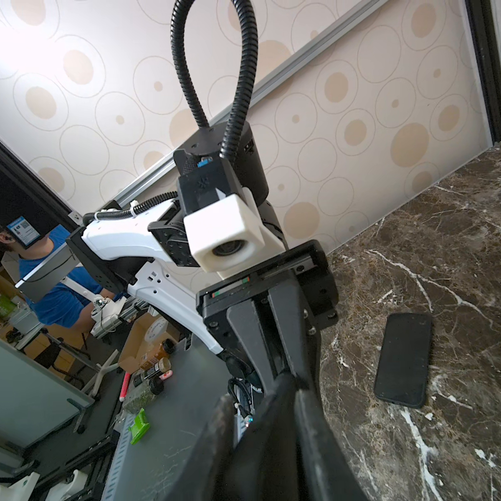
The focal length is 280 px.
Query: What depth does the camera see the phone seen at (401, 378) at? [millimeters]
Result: 437 millimeters
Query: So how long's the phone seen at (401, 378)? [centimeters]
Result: 14.6 centimeters
